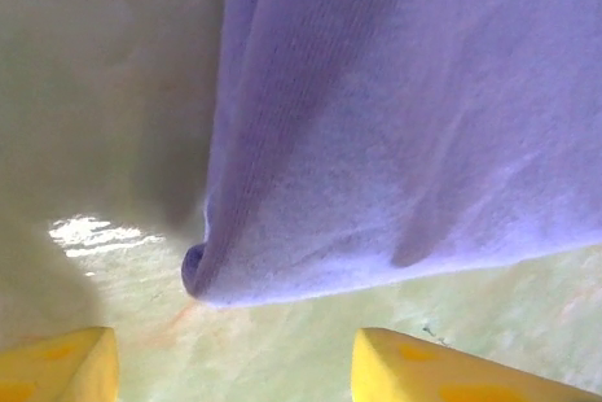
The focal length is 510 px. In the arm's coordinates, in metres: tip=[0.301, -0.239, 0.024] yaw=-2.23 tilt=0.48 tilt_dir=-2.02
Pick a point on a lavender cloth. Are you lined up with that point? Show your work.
Lavender cloth: at (430, 100)
Going straight down, the gripper lands at: (233, 320)
Error right in the image ≈ 0.045 m
Error up in the image ≈ 0.036 m
Image right, in the arm's axes = (cos(yaw), sin(yaw)) = (cos(-2.23), sin(-2.23)) = (-0.612, -0.790)
Image up, in the arm's axes = (-sin(yaw), cos(yaw)) = (0.790, -0.612)
Move = error right * image right + error up * image up = 0.045 * (-0.612, -0.790) + 0.036 * (0.790, -0.612) = (0.001, -0.058) m
Goal = tip + move = (0.301, -0.239) + (0.001, -0.058) = (0.302, -0.297) m
Length of the move = sqrt(0.001^2 + (-0.058)^2) = 0.058 m
Lined up (within 0.02 m)? 0.058 >= 0.02, so no
